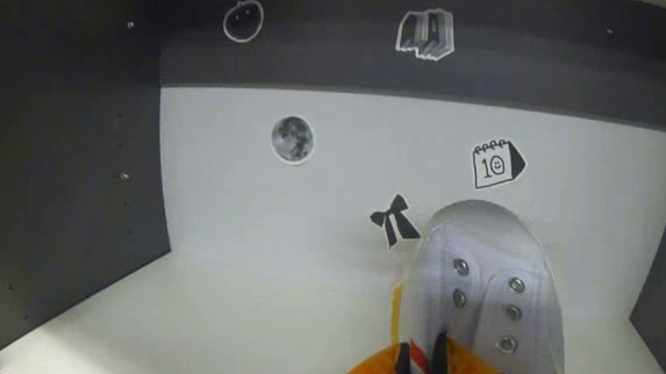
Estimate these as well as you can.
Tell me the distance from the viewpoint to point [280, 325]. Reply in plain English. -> From where the picture was taken, point [280, 325] is about 0.293 meters away.
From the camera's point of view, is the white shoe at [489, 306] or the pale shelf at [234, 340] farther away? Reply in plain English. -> In terms of distance to the camera, between the pale shelf at [234, 340] and the white shoe at [489, 306] the larger belongs to the pale shelf.
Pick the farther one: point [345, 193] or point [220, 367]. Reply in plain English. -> When point [345, 193] and point [220, 367] are compared by camera distance, the farther is point [345, 193].
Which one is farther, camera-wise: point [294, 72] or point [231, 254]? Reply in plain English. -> Checking point [294, 72] against point [231, 254], the farther from the camera turns out to be point [231, 254].
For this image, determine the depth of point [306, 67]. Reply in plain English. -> From the lens, point [306, 67] is about 0.283 meters away.
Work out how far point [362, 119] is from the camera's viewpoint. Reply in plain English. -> The z-distance from the camera to point [362, 119] is 0.279 meters.
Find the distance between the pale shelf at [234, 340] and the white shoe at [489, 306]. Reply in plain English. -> Measured in 3D, the distance from the pale shelf at [234, 340] to the white shoe at [489, 306] is 0.209 meters.
